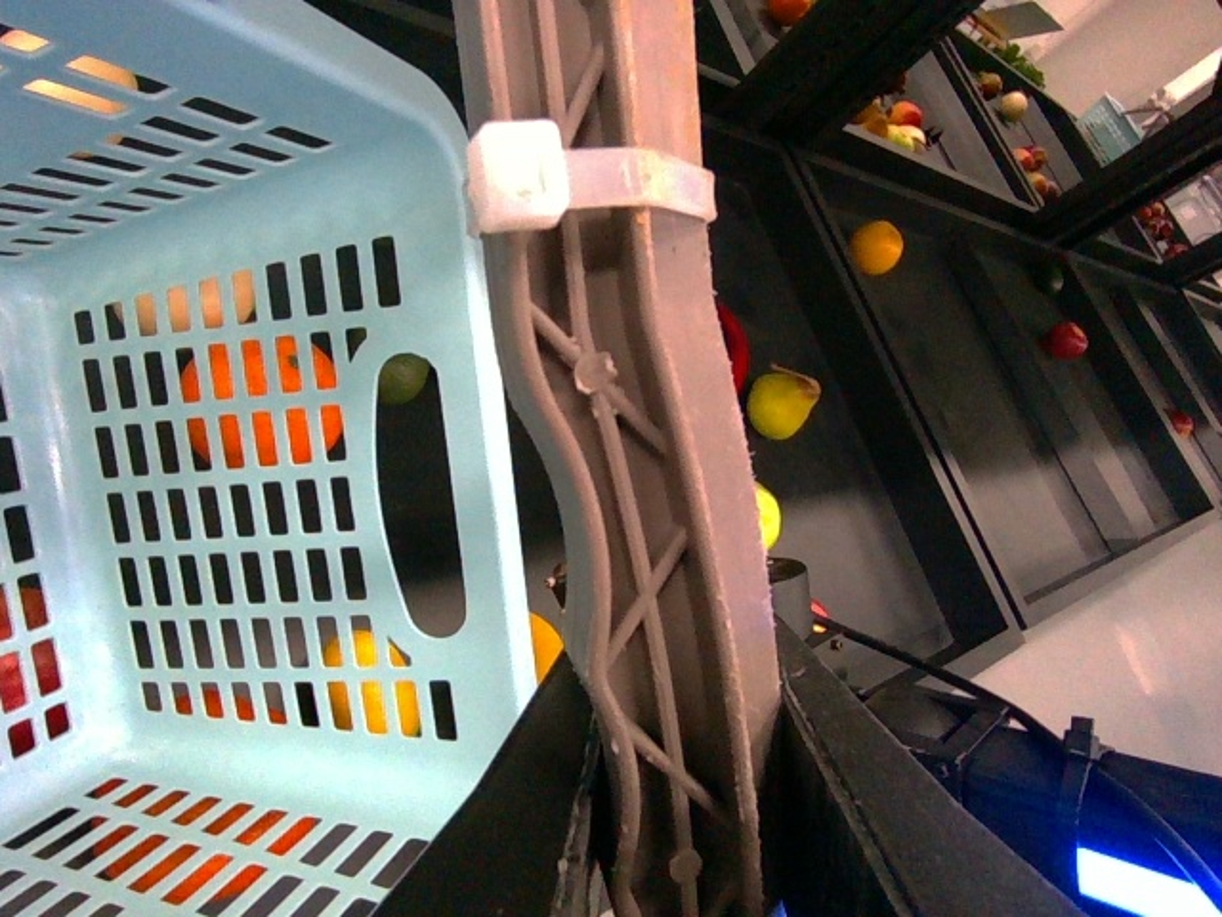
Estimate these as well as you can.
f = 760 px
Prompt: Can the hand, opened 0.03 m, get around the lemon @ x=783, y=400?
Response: No

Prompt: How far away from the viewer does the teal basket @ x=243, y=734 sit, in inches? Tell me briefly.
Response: Seen from the camera, the teal basket @ x=243, y=734 lies at a depth of 12.2 in.

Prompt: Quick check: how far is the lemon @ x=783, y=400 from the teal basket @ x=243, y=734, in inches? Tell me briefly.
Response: The lemon @ x=783, y=400 and the teal basket @ x=243, y=734 are 24.2 in apart.

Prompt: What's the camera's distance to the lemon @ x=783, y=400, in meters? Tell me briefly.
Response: The lemon @ x=783, y=400 lies at roughly 0.796 m from the camera.

